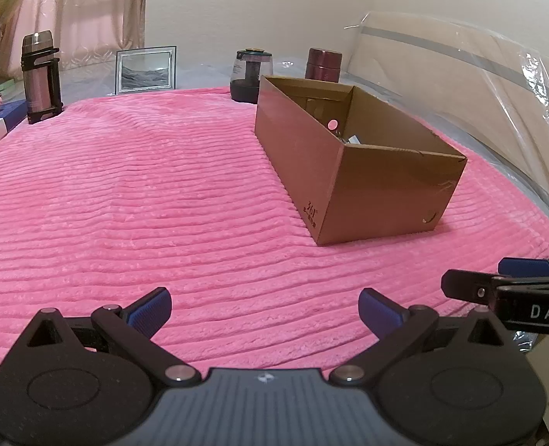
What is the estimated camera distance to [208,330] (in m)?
0.23

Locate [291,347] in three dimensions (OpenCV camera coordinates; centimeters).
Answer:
(1.5, 10.6, 23.1)

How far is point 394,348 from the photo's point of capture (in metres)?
0.07

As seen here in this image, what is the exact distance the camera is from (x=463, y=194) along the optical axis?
0.51 m

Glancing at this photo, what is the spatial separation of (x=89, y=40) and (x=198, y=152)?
199.6cm

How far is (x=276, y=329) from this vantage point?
243 mm

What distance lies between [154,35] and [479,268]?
1.59 metres

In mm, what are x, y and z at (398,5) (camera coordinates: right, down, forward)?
(702, -1208, 1156)

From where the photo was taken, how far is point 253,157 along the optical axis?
489 mm

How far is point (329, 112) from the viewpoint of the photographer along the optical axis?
0.58 meters

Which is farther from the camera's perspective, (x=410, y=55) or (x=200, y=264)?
(x=410, y=55)

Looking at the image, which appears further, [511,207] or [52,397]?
[511,207]

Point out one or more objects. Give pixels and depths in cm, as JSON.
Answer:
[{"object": "steel flask", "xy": [40, 76], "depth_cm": 54.5}, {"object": "dark lid", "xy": [254, 51], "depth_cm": 72.6}]

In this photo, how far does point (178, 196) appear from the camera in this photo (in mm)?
384

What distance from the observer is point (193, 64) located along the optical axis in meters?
1.31

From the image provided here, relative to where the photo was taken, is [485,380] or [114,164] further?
[114,164]

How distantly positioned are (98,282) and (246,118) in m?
0.51

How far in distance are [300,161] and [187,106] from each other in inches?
18.73
